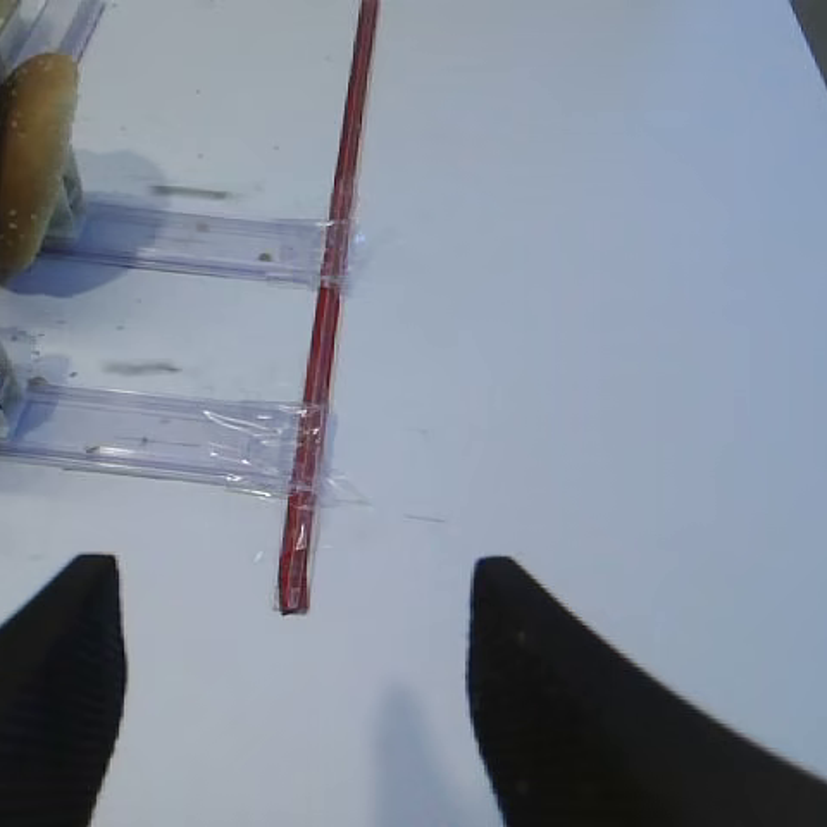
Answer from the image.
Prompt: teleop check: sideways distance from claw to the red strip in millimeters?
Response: right 17 millimetres

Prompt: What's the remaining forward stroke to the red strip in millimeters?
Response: 270 millimetres

